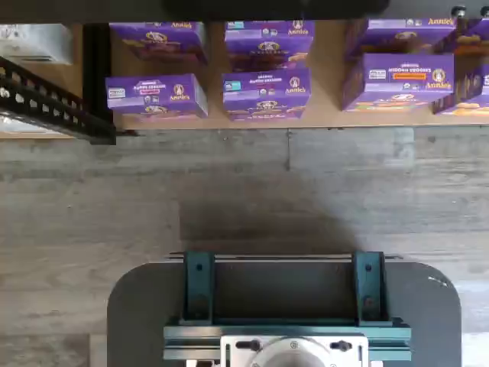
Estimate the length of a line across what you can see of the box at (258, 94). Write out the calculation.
Actual size ≈ 13.6 cm
Endpoints: (223, 95), (310, 93)
Size in the image = √((310 − 223)² + (95 − 93)²) = 87 px
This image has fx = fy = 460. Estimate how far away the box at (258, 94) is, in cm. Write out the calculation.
Distance from the camera = focal length × actual size ÷ size in the image = 460 × 13.6 ÷ 87 = 71.9 cm
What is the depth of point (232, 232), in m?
1.002
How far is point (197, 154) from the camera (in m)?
1.006
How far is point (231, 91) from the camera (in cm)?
72.1
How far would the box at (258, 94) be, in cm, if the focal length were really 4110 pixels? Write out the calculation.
Distance from the camera = focal length × actual size ÷ size in the image = 4110 × 13.6 ÷ 87 = 642.5 cm
